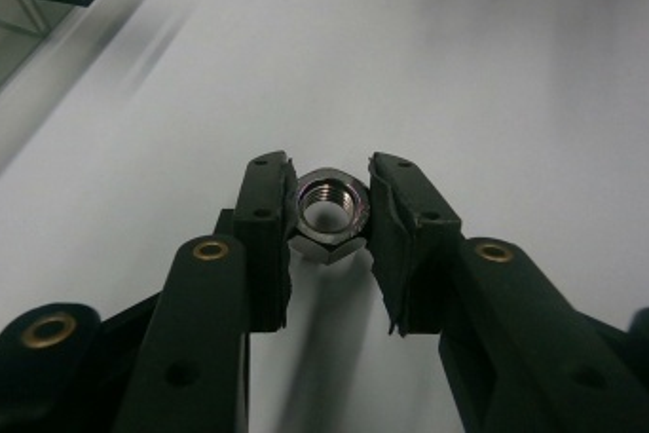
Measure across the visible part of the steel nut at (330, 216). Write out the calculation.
Real size ≈ 2.3 cm
Endpoints: (324, 263), (337, 169)
Size in pixels = √((337 − 324)² + (263 − 169)²) = 95 px
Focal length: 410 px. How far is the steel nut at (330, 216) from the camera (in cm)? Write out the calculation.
Depth = focal length × real size / size in pixels = 410 × 2.3 / 95 = 9.9 cm
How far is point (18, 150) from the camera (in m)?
0.127
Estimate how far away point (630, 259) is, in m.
0.116
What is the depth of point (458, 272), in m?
0.070
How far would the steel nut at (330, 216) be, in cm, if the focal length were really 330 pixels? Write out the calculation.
Depth = focal length × real size / size in pixels = 330 × 2.3 / 95 = 8.0 cm
